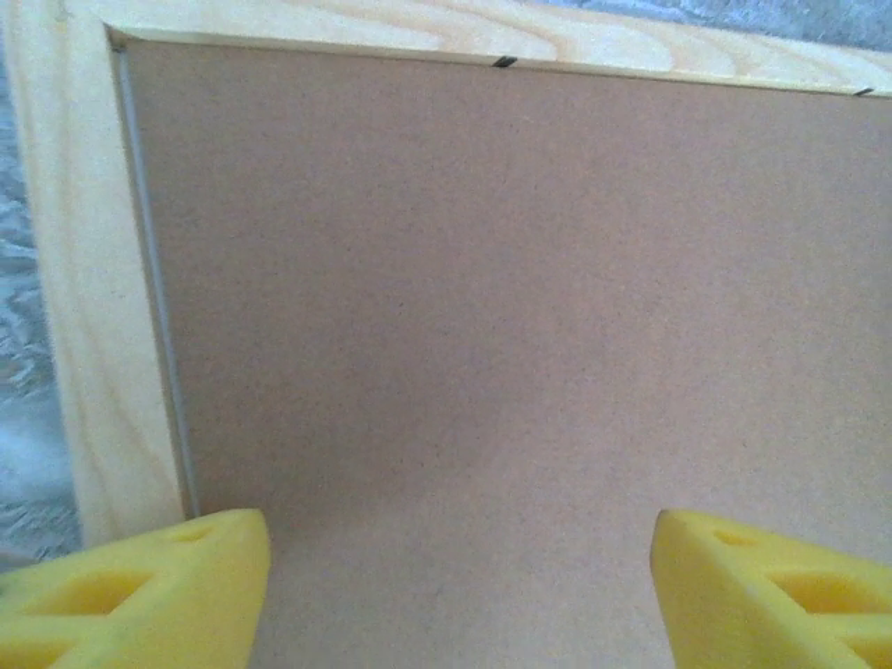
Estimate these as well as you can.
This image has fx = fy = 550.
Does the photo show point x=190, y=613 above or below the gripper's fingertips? below
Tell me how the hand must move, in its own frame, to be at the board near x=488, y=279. 7 mm to the right / 24 mm up / 64 mm forward
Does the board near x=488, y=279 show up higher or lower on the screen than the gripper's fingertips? higher
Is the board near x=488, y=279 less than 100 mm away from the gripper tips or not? yep
